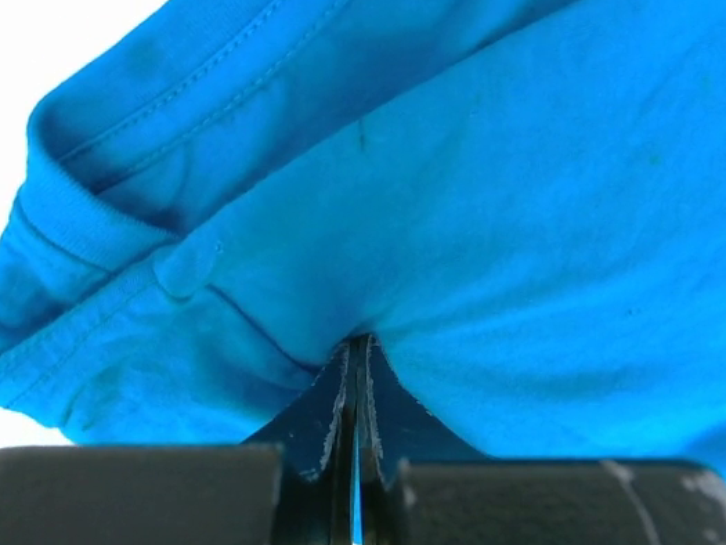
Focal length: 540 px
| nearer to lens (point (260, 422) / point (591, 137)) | Point (591, 137) |
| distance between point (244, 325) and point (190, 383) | 2cm |
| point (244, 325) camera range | 14cm |
